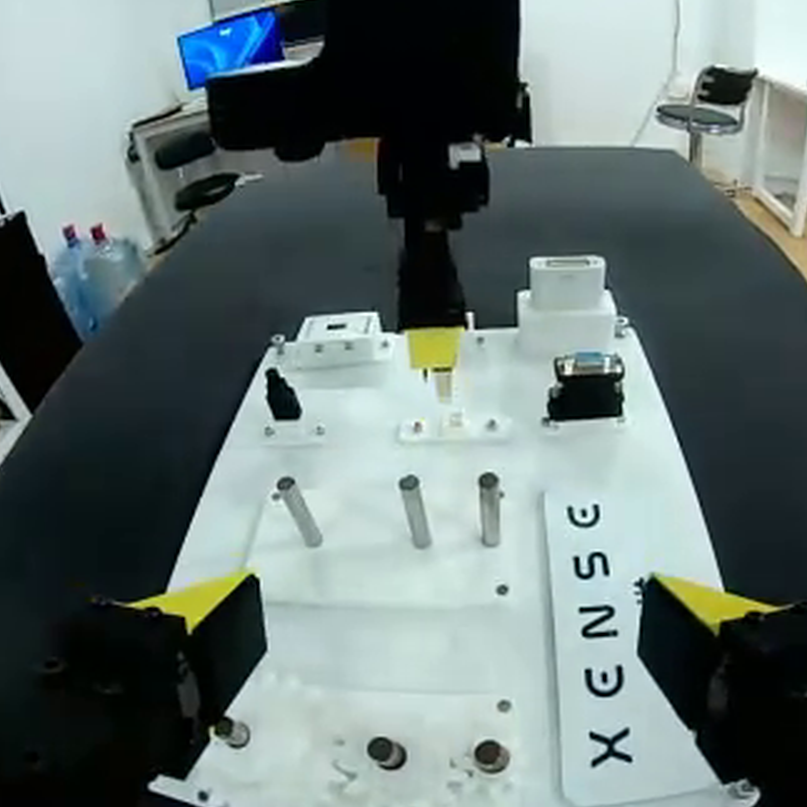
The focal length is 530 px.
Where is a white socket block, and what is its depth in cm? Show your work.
Location: (565, 283)
Opposite edges: (533, 284), (605, 284)
Size in the image = 605 - 533 = 72 px
True size ≈ 4.3 cm
Depth = focal length × true size / size in the image = 530 × 4.3 / 72 = 31.7 cm
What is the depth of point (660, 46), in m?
2.365
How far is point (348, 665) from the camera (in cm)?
18.2
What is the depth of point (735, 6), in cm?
192.1
